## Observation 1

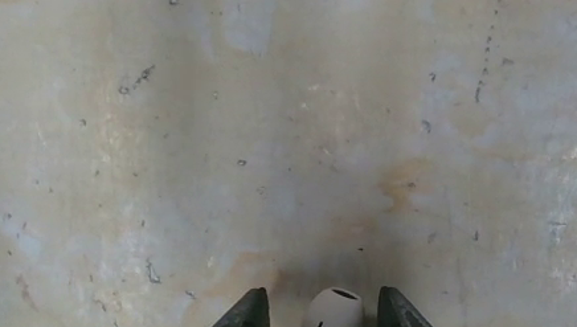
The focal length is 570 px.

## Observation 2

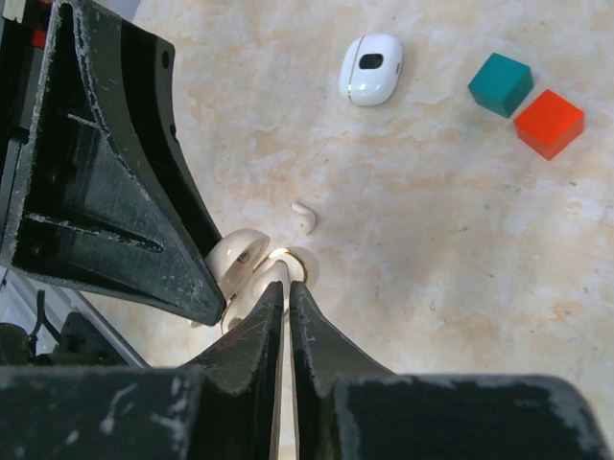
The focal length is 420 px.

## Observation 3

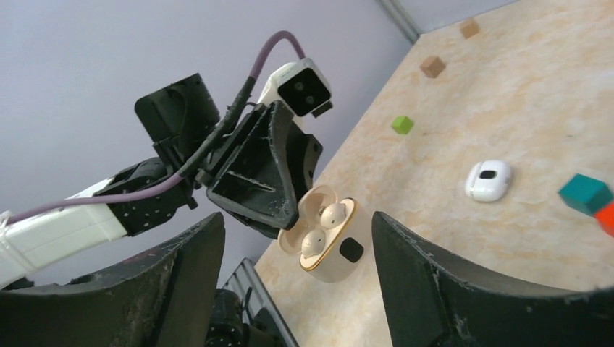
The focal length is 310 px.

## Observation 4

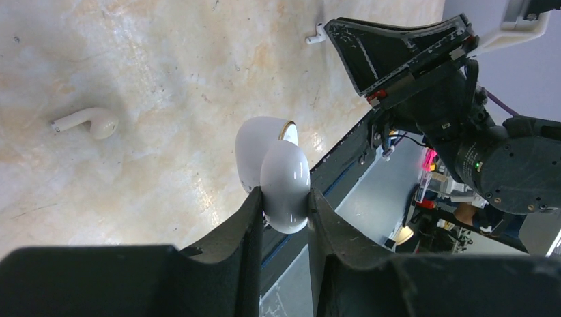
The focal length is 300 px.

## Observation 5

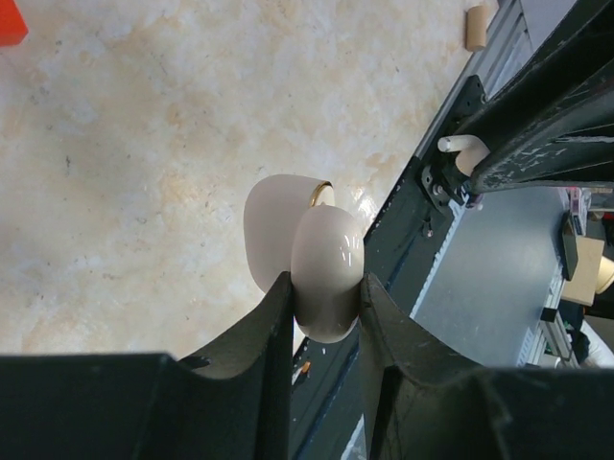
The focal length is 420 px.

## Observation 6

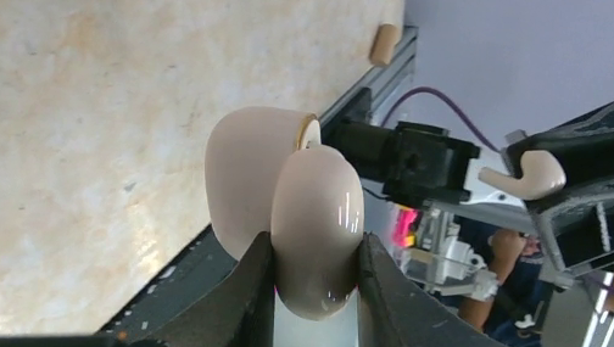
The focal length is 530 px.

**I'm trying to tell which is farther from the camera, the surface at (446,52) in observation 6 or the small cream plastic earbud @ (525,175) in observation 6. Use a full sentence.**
Between the small cream plastic earbud @ (525,175) in observation 6 and the surface at (446,52) in observation 6, the one that lies farther from the camera is the surface at (446,52) in observation 6.

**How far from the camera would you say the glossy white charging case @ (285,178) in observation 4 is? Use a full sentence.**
The distance between the camera and the glossy white charging case @ (285,178) in observation 4 comes out to 12.7 centimetres.

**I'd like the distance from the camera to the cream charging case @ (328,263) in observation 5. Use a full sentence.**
Relative to the camera, the cream charging case @ (328,263) in observation 5 sits at a depth of 12.3 centimetres.

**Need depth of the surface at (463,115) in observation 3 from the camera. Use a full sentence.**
The surface at (463,115) in observation 3 sits 49.2 centimetres from the camera.

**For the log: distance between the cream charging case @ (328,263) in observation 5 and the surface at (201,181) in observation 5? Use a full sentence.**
Measured point to point, the cream charging case @ (328,263) in observation 5 and the surface at (201,181) in observation 5 are 19.7 centimetres apart.

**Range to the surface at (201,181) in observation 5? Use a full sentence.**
The depth at the surface at (201,181) in observation 5 is 29.7 centimetres.

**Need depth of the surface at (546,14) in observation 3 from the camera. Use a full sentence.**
The distance from the camera to the surface at (546,14) in observation 3 is 48.9 centimetres.

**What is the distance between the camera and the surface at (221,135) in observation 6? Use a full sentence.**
The z-distance from the camera to the surface at (221,135) in observation 6 is 14.7 centimetres.

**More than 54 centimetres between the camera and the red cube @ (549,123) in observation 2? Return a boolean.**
false

